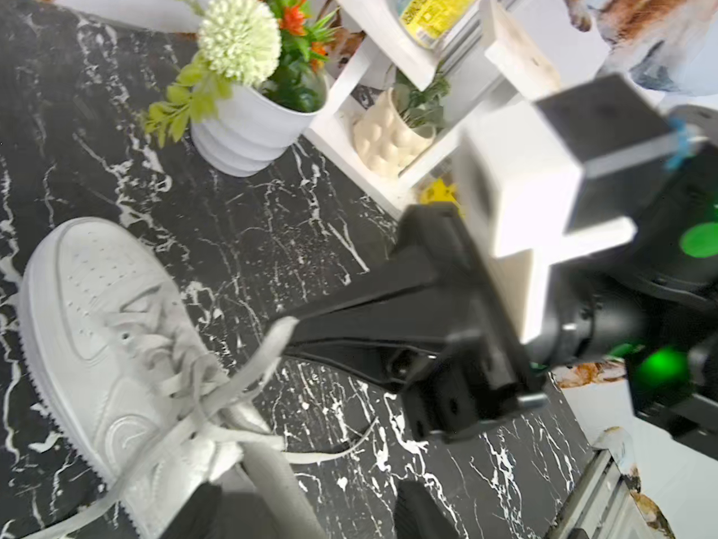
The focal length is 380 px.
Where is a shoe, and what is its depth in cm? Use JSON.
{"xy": [165, 426], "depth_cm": 20.9}
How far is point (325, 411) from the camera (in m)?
0.371
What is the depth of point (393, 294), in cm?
16.6
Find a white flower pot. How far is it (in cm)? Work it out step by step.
Position in the image: (387, 143)
Opposite edges: (365, 114), (413, 159)
Apparent size = sqrt((413 - 365)**2 + (159 - 114)**2) = 66 px
Physical size ~ 9.1 cm
Distance = focal length * physical size / apparent size = 380 * 9.1 / 66 = 52.4 cm
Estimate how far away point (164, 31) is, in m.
0.484
